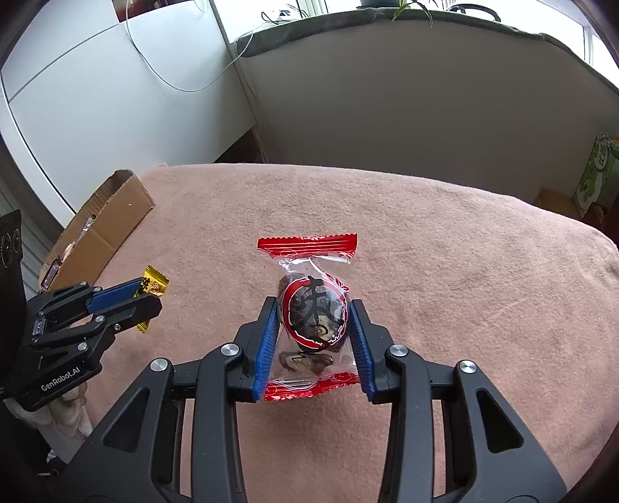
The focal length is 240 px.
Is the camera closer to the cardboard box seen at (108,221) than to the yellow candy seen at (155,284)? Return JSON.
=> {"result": false}
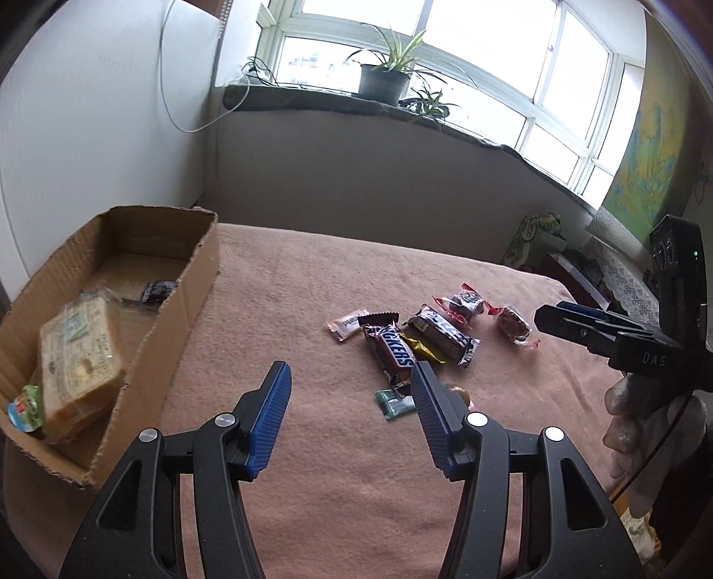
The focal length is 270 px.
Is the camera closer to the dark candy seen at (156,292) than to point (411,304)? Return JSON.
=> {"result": true}
